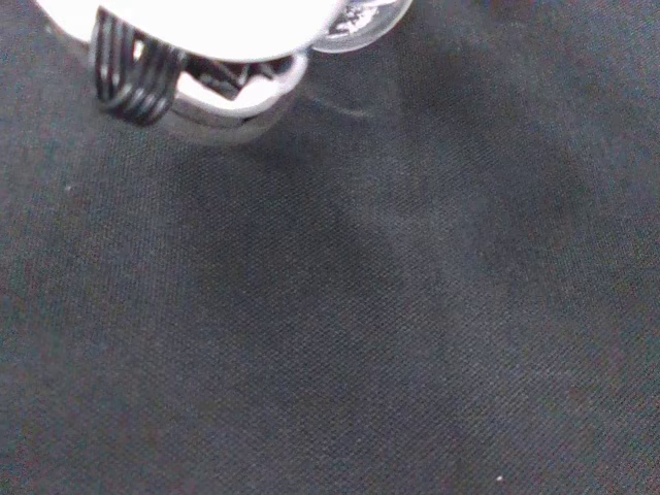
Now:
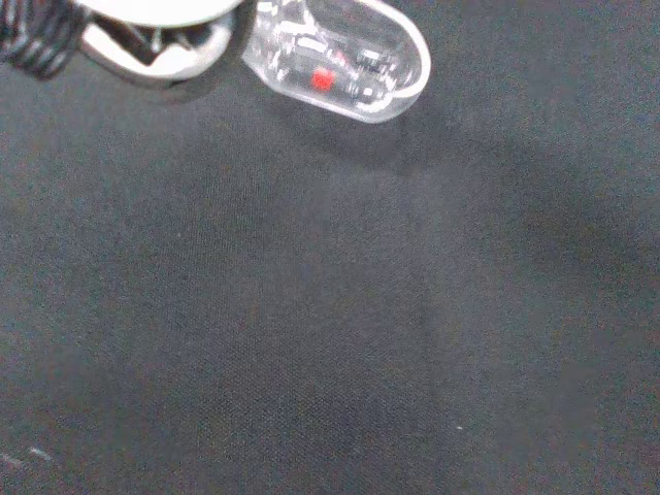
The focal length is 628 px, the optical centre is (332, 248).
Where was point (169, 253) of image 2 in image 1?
[52, 216]
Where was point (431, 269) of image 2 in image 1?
[444, 241]
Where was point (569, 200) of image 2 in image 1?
[627, 149]
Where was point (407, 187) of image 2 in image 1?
[407, 128]
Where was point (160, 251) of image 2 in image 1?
[37, 213]
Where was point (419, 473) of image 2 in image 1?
out of view
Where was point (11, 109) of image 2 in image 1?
out of view
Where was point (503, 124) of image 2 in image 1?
[533, 49]
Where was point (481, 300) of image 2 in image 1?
[517, 285]
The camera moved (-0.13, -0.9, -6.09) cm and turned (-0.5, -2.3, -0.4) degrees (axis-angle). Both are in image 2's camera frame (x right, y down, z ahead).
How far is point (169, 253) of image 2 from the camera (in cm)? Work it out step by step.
Match in image 1: (52, 216)
Lens distortion: small
Without the rotation = (52, 216) rotated by (0.5, 2.3, 0.4) degrees = (82, 209)
Disparity in x = 82 - 169 = -87 px
Pixels from centre = 82 - 332 = -250 px
Depth = (focal length × move right - pixels from centre × move ahead) / disparity = (628 × (-0.13) - (-250) × (-6.09)) / (-87) = (-81.64 - 1522.5) / (-87) = -1604.14 / (-87) = 18.4 cm
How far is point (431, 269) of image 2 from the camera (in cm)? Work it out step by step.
Match in image 1: (444, 241)
Lens distortion: small
Without the rotation = (444, 241) rotated by (0.5, 2.3, 0.4) degrees = (470, 236)
Disparity in x = 470 - 431 = 39 px
Pixels from centre = 470 - 332 = 138 px
Depth = (focal length × move right - pixels from centre × move ahead) / disparity = (628 × (-0.13) - 138 × (-6.09)) / 39 = (-81.64 - (-840.42)) / 39 = 758.78 / 39 = 19.5 cm
